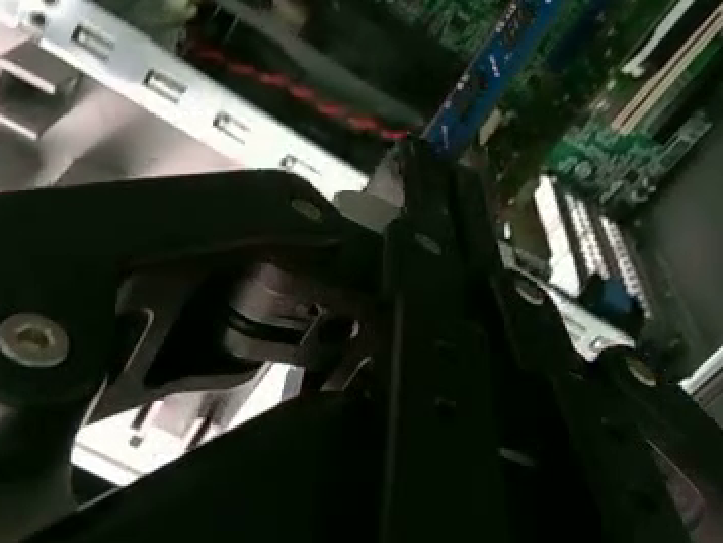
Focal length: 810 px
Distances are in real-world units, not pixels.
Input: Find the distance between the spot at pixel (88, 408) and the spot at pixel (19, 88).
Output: Close to 34.5cm.
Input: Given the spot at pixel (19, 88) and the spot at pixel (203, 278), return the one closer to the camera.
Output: The spot at pixel (203, 278) is nearer.
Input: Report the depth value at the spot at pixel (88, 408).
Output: It's about 7.5cm away.
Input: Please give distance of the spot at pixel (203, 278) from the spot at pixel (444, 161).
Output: Best guess: 7.3cm.
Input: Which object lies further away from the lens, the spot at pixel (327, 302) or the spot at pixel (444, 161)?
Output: The spot at pixel (444, 161) lies farther out.
